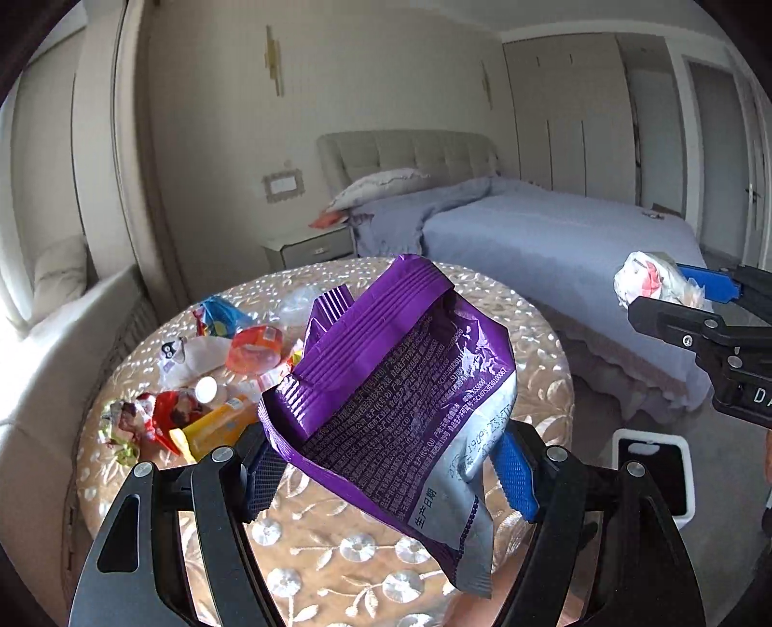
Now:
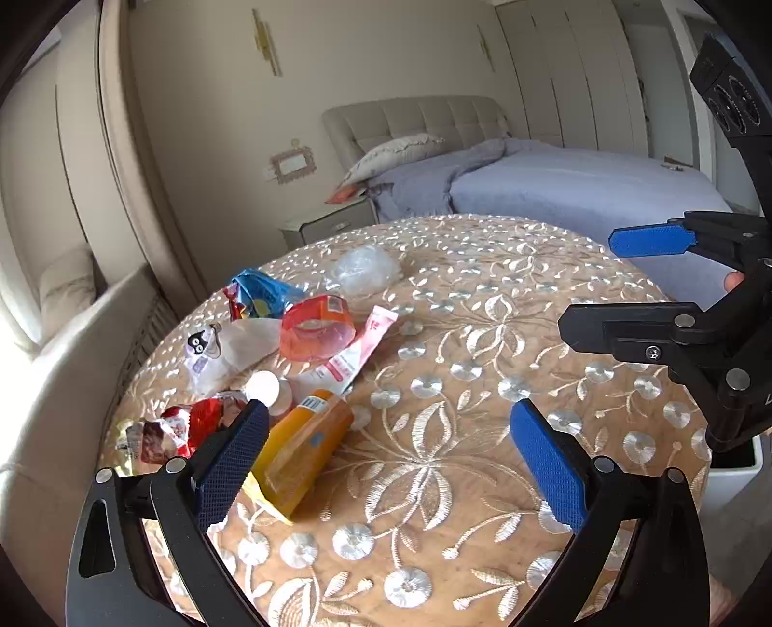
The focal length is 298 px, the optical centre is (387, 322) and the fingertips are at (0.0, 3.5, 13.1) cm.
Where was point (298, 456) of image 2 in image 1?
[217, 433]
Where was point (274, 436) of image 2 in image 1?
[204, 418]
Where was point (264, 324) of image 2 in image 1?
[220, 342]
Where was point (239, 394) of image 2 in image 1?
[191, 391]
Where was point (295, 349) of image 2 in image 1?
[238, 364]
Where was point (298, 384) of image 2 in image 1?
[235, 390]
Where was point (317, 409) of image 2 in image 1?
[235, 406]
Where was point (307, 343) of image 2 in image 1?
[248, 360]
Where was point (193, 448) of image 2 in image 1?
[154, 421]
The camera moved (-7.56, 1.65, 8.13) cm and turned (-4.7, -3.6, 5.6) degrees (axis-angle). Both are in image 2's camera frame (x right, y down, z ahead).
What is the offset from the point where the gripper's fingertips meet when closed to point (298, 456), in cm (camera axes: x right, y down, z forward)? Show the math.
Match in image 1: (217, 433)
Lens distortion: too large to triangulate
Estimated depth ≈ 15.4 cm
Right of the camera ≈ -5.2 cm
Down from the camera ≈ 7.7 cm
From the fingertips = (right, down, depth) − fingertips = (-5.2, 7.7, 15.4) − (0.0, 3.5, 13.1) = (-5.2, 4.2, 2.3) cm
Between the fingers? no
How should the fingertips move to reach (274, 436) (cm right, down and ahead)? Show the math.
Match in image 1: (204, 418)
Lens distortion: too large to triangulate
Estimated depth ≈ 15.9 cm
Right of the camera ≈ -6.8 cm
Down from the camera ≈ 6.8 cm
From the fingertips = (right, down, depth) − fingertips = (-6.8, 6.8, 15.9) − (0.0, 3.5, 13.1) = (-6.8, 3.3, 2.8) cm
Between the fingers? no
